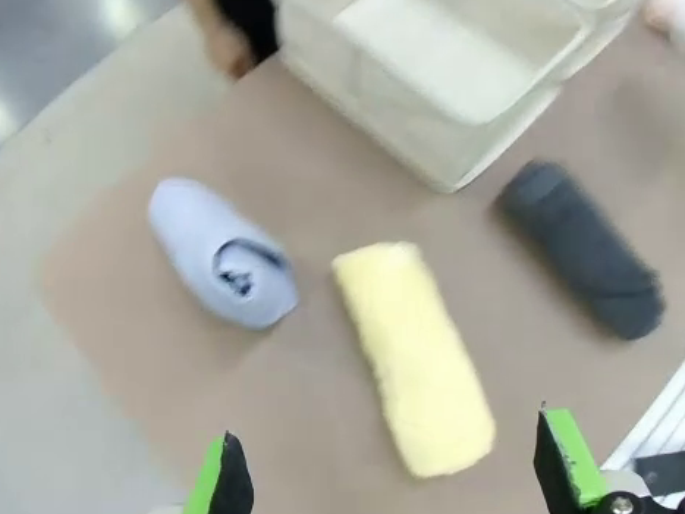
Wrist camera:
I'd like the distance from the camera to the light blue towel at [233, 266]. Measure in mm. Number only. 371
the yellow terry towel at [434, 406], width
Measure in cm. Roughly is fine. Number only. 8
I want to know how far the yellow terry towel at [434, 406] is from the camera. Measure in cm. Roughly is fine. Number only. 44
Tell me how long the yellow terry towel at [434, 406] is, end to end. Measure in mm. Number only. 215
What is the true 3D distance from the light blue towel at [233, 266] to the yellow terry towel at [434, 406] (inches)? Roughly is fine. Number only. 8
